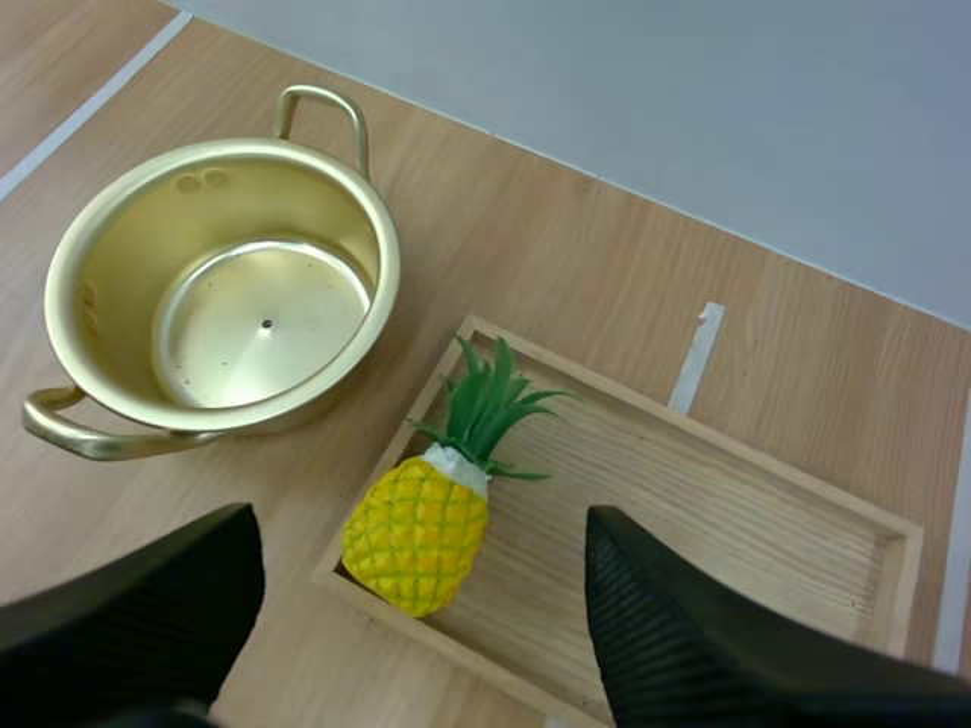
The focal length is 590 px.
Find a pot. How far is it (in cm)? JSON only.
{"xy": [220, 294], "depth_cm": 34.9}
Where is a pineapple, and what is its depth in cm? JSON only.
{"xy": [416, 530], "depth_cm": 24.4}
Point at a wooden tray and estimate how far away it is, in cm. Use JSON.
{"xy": [813, 552], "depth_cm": 30.2}
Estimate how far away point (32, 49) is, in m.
0.43
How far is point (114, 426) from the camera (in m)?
0.32
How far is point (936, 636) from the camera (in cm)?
29.6
